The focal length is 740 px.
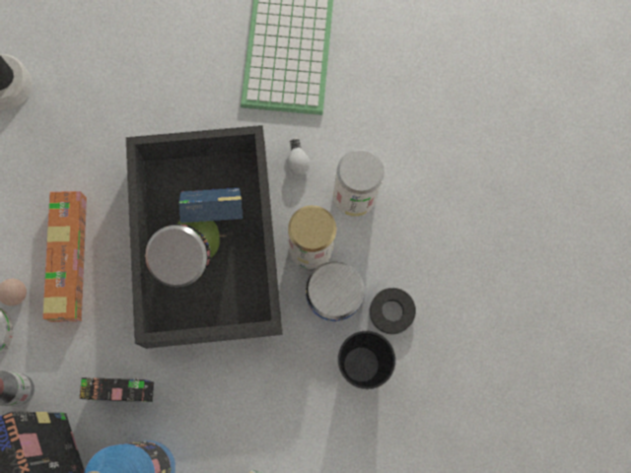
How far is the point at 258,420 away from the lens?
1.051m

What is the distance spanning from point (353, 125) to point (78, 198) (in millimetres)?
433

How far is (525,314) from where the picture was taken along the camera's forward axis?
109.5 centimetres

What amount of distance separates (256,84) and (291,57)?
71mm

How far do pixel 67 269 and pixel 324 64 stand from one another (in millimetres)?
503

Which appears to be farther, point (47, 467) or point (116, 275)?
point (116, 275)

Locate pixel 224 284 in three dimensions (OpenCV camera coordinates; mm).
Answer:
(-135, 71, 1094)

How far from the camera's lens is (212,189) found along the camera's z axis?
112.9cm

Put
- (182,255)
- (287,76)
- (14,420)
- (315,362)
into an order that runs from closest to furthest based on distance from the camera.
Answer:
(14,420) < (182,255) < (315,362) < (287,76)

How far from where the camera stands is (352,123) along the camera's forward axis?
1163 millimetres

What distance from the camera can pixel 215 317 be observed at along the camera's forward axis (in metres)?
1.082

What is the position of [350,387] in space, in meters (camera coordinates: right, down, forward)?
(0.051, 0.219, 1.064)

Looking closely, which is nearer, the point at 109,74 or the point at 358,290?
the point at 358,290

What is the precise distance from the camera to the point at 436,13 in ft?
3.979

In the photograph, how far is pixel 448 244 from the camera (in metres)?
1.119

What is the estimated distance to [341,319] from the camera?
1.072m

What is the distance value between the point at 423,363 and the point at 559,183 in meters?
0.354
